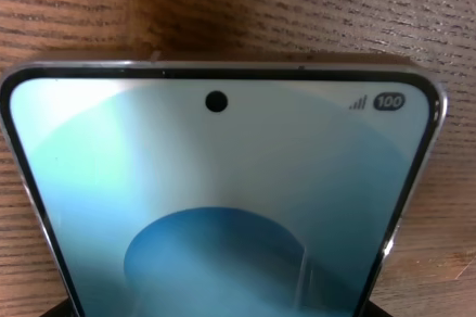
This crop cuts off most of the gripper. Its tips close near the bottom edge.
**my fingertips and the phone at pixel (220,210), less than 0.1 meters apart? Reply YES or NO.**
YES.

